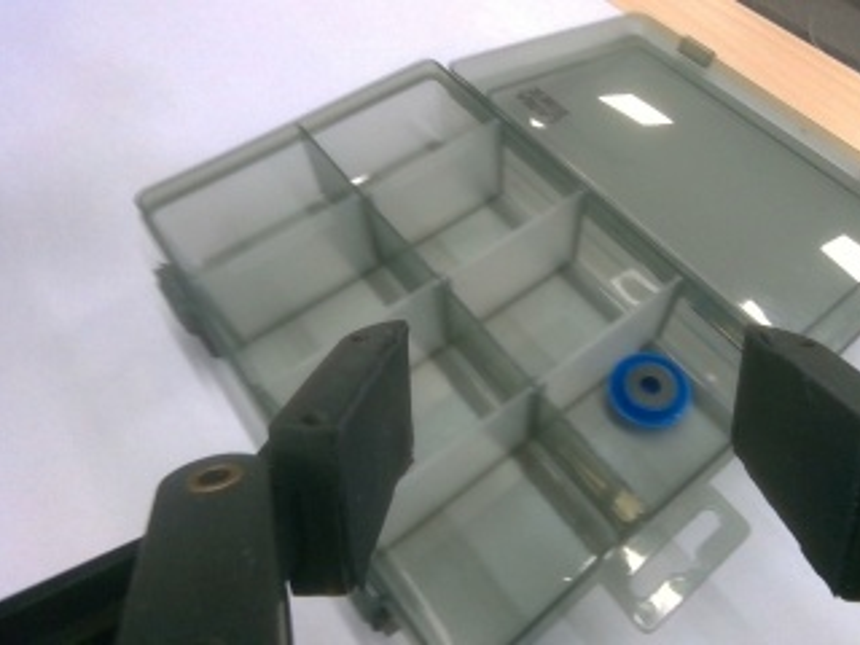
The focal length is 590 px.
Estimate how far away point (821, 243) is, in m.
0.25
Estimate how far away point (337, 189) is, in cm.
22.9
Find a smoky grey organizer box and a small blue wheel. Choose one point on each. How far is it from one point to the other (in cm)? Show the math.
Smoky grey organizer box: pixel (571, 237), depth: about 22.7 cm
Small blue wheel: pixel (649, 391), depth: about 20.9 cm
Gap in the image plane: about 6.3 cm
Depth gap = 22.7 - 20.9 = 1.8 cm
Total distance = sqrt(gap in the image plane^2 + depth gap^2) = sqrt(6.3^2 + 1.8^2) = 6.6 cm
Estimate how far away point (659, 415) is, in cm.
20.3
